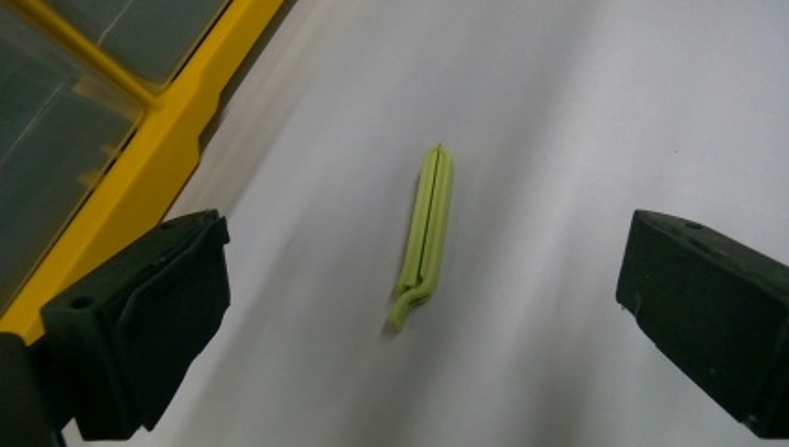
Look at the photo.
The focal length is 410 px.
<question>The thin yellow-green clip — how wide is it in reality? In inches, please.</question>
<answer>about 0.5 in</answer>
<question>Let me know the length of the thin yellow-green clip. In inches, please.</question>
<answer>about 2.3 in</answer>
